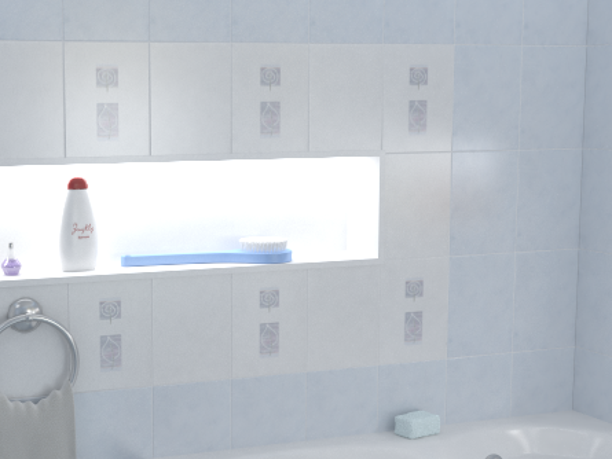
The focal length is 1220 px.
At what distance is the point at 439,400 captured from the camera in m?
4.01

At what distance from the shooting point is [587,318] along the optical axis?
4177mm

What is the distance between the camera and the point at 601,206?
13.4 ft

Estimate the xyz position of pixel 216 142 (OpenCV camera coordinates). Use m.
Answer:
(-0.26, -0.26, 3.57)

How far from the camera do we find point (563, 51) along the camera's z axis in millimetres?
4098

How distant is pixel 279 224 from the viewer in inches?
154

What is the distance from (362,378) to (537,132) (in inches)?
38.9

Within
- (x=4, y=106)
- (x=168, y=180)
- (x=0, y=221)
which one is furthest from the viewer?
(x=168, y=180)

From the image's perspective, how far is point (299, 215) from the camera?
3.93m

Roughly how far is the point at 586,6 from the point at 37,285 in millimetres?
2017

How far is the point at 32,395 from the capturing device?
339 centimetres

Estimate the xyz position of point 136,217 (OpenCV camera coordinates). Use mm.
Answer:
(-513, -36, 3681)

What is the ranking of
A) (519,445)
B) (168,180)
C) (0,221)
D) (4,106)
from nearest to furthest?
(4,106) → (0,221) → (168,180) → (519,445)

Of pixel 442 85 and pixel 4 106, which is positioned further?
pixel 442 85

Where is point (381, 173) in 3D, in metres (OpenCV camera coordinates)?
(0.23, -0.17, 3.83)

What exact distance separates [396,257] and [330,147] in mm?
421

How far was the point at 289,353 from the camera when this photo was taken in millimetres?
3748

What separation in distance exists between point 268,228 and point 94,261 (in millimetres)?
622

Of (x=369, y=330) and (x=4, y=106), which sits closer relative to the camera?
(x=4, y=106)

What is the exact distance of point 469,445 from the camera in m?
3.91

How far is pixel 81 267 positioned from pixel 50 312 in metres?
0.18

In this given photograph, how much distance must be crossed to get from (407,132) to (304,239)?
47 cm

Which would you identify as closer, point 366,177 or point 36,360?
point 36,360
